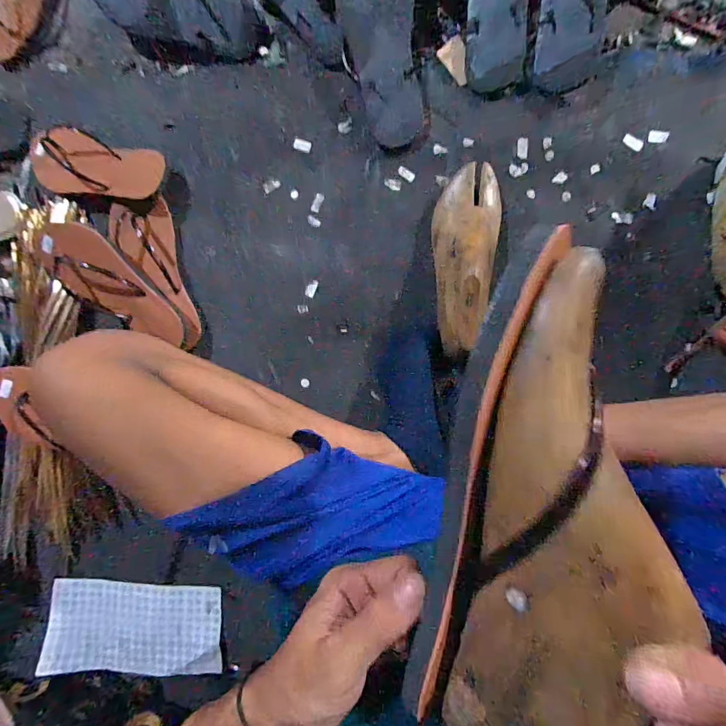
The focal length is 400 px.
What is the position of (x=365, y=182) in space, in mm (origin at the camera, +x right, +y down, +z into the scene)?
(4, -243, 535)

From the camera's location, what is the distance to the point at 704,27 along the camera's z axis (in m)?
0.487

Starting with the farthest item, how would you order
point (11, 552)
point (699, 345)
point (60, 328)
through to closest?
point (11, 552)
point (60, 328)
point (699, 345)

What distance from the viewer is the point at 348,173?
538 mm

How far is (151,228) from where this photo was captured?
0.542 m

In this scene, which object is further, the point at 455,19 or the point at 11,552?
the point at 11,552

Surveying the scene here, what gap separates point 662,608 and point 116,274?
62.4 cm

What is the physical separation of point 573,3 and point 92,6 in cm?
62.8

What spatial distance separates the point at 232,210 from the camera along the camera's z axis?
21.66 inches

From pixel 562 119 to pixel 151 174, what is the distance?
1.755ft

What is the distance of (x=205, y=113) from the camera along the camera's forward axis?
55.3cm

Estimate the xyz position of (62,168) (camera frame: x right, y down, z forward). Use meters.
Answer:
(-0.402, -0.261, 0.534)

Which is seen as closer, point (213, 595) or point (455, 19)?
point (455, 19)

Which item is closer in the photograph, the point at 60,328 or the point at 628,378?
the point at 628,378

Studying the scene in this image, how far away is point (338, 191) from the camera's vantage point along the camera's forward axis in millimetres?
541

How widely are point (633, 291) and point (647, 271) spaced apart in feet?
0.087

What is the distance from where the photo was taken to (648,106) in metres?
0.491

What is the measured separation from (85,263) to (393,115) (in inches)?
17.70

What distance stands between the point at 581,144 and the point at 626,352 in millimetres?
268

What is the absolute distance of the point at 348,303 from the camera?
0.546m

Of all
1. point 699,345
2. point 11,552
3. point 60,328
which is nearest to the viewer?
point 699,345

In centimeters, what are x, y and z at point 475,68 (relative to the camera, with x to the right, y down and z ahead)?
(14.0, -36.7, 49.6)

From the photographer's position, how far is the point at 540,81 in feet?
1.591
